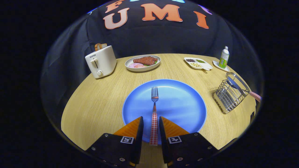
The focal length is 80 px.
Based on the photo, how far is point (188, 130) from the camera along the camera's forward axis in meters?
0.127

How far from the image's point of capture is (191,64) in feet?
1.153

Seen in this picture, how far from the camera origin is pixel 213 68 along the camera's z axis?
34.0 centimetres

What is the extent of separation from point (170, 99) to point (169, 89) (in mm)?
41

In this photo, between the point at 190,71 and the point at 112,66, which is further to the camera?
the point at 112,66

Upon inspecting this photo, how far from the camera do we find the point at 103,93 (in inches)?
10.02

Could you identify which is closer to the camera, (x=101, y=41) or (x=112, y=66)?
(x=112, y=66)

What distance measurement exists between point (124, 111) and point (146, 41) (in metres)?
0.638

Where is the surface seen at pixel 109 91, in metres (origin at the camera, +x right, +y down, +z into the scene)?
(-0.164, 0.019, 0.265)

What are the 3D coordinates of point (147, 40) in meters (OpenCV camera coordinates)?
(-0.033, -0.451, 0.539)

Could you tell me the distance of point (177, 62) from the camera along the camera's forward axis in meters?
0.416

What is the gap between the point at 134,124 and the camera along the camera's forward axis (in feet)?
0.358

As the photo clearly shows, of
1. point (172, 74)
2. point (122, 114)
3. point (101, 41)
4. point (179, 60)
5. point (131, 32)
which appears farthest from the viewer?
point (101, 41)

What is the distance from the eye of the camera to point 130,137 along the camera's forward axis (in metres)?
0.067

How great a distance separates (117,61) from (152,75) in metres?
0.387

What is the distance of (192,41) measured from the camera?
19.28 inches

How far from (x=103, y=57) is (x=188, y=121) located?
429 millimetres
